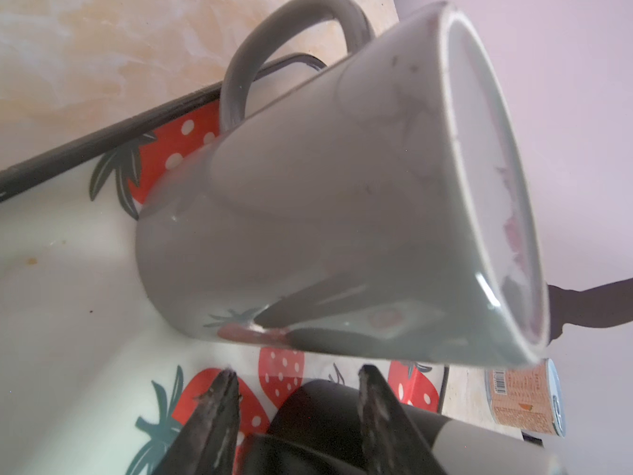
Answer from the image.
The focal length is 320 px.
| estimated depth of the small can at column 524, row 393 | 14.0 inches |
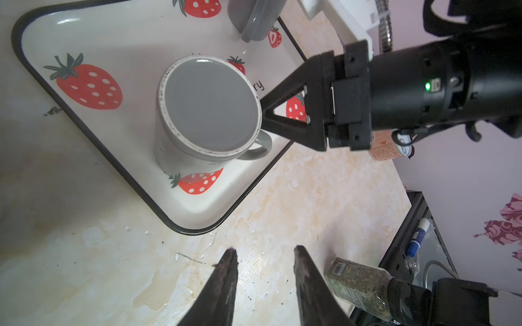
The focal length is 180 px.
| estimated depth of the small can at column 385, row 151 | 16.3 inches |
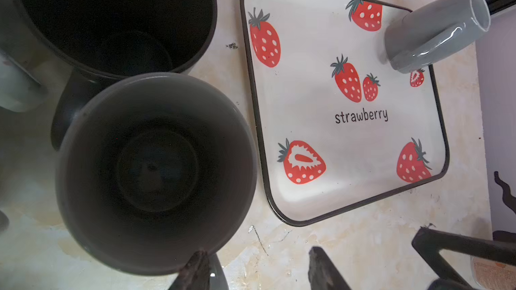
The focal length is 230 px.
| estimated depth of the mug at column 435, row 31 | 11.9 inches |
